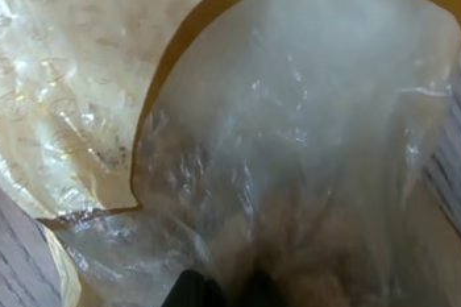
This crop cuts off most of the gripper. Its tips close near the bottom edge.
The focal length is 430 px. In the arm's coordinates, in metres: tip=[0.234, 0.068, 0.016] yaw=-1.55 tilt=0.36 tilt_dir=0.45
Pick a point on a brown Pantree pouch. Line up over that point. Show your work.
Brown Pantree pouch: pixel (179, 61)
Where the gripper would land: (236, 247)
Error right in the picture ~ -0.016 m
Error up in the picture ~ 0.053 m
Picture right, in the arm's axes = (cos(yaw), sin(yaw)) = (cos(-1.55), sin(-1.55)) = (0.021, -1.000)
Picture up, in the arm's axes = (-sin(yaw), cos(yaw)) = (1.000, 0.021)
Move = error right * picture right + error up * picture up = -0.016 * (0.021, -1.000) + 0.053 * (1.000, 0.021) = (0.053, 0.017) m
Target = tip + move = (0.234, 0.068) + (0.053, 0.017) = (0.287, 0.085) m
Distance to move = sqrt(0.053**2 + 0.017**2) = 0.056 m
Lined up before the move (within 0.02 m)? 0.056 >= 0.02, so no
